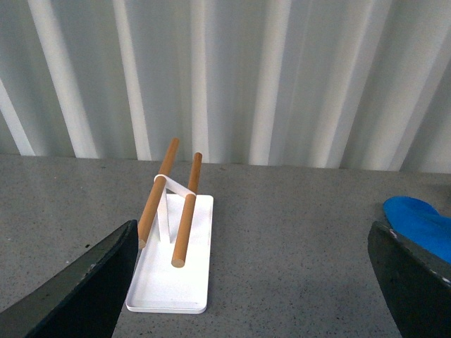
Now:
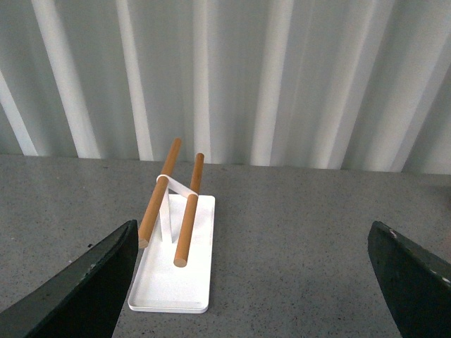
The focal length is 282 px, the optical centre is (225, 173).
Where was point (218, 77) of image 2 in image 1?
[216, 76]
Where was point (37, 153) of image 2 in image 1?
[34, 153]
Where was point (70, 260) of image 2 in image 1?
[67, 261]
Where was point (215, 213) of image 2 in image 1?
[214, 213]
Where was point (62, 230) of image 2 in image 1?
[59, 231]
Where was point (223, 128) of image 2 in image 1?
[221, 127]
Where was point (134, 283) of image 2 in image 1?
[132, 283]
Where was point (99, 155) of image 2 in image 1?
[96, 155]
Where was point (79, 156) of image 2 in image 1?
[77, 156]
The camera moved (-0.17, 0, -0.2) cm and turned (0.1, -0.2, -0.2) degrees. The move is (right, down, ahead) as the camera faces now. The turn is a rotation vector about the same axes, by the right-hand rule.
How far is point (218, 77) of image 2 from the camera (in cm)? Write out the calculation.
Same point in image 1: (216, 76)
Lens distortion: small
With the camera's turn undone = (216, 76) rotated by (-0.1, 0.2, 0.2) degrees = (217, 77)
Shift in x = 217 − 218 = -1 px, too small to triangulate
Depth by eye ≈ 59.3 cm
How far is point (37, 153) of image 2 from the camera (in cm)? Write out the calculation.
Same point in image 1: (34, 153)
Lens distortion: small
With the camera's turn undone = (34, 153) rotated by (-0.1, 0.2, 0.2) degrees = (36, 153)
Shift in x = 36 − 37 = -1 px, too small to triangulate
Depth by eye ≈ 71.0 cm
